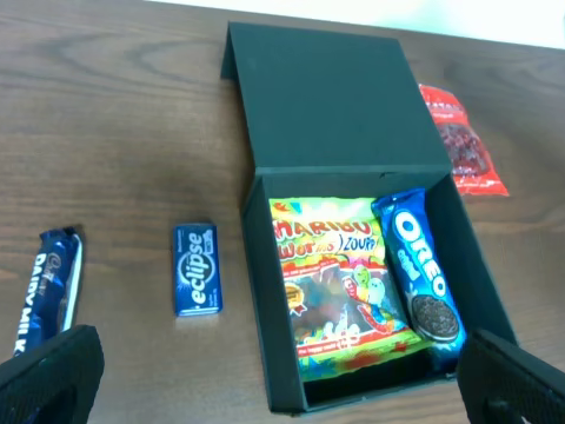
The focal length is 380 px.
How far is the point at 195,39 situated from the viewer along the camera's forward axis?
46.9 cm

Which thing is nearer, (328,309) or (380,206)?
(328,309)

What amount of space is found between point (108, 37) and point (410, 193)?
38.0 centimetres

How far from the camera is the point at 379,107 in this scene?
1.261 feet

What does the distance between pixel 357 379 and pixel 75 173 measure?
0.311m

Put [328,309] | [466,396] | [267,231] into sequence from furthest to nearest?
[328,309] > [267,231] > [466,396]

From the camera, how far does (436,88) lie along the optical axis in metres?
0.530

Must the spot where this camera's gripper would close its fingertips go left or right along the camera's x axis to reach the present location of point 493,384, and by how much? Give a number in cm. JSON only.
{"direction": "right", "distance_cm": 4.7}

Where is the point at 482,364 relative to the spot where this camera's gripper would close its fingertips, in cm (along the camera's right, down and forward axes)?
(4.7, 0.0, -1.0)

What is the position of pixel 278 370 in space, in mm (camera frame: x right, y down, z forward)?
(-3, 123, 296)

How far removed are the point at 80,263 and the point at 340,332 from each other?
228 mm

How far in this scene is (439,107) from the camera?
502 mm

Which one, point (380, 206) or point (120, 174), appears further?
point (380, 206)

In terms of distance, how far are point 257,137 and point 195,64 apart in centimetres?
18.6

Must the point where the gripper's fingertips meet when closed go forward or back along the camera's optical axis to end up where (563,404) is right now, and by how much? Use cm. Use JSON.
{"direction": "back", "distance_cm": 3.4}

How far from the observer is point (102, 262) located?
0.327 m

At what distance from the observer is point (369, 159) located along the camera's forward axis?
349 mm

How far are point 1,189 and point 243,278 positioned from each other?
0.745 ft

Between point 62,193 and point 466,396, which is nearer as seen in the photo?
point 466,396

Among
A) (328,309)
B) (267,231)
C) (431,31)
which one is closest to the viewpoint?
(267,231)

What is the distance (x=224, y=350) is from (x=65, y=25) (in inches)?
15.54

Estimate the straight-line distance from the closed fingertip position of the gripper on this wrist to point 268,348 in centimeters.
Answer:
23.7

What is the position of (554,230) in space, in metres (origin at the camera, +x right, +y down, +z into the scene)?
(0.355, 0.024, 0.498)

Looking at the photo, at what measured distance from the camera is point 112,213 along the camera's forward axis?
1.141 feet

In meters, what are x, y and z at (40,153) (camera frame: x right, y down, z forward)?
(-0.227, -0.055, 0.353)

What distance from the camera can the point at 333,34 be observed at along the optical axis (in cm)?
41.6

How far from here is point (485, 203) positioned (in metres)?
0.485
